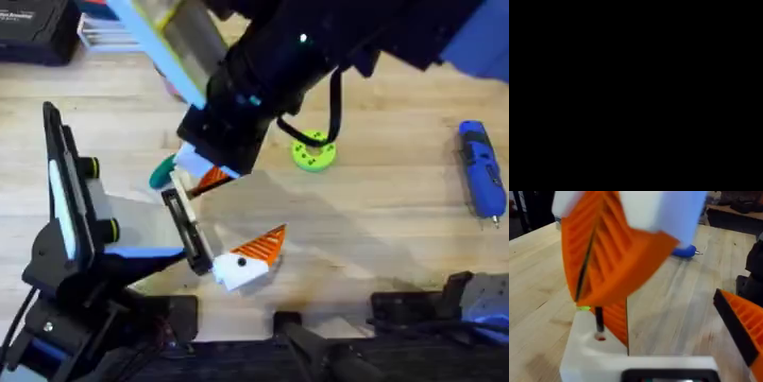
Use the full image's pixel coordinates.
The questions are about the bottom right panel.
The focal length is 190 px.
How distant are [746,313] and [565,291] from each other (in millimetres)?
391

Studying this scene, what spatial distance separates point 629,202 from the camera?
8.7 cm

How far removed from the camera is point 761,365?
114 millimetres

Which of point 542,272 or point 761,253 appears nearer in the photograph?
point 761,253

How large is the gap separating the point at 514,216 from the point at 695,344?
3774mm

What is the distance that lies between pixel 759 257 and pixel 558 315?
0.394 metres

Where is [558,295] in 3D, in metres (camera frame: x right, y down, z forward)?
(-0.179, 0.020, 0.432)

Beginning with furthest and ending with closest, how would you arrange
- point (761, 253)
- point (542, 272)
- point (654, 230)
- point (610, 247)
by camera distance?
point (542, 272), point (761, 253), point (610, 247), point (654, 230)

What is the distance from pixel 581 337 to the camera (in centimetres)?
10.0

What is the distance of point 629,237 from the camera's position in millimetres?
94

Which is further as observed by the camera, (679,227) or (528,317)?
(528,317)

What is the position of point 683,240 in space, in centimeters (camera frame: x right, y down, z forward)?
(2.3, -2.2, 9.5)

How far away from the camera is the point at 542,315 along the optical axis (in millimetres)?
379

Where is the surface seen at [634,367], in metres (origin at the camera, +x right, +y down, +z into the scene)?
(-0.001, 0.033, 0.079)

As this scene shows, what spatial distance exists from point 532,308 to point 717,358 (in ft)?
1.220

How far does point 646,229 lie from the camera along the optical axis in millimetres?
84

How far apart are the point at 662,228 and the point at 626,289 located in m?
0.040

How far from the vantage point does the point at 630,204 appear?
0.087 metres

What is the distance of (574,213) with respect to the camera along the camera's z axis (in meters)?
0.129

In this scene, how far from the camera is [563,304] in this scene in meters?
0.411

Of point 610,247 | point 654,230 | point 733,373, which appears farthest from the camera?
point 733,373

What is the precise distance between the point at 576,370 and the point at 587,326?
3.0cm

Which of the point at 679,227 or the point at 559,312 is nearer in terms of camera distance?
the point at 679,227
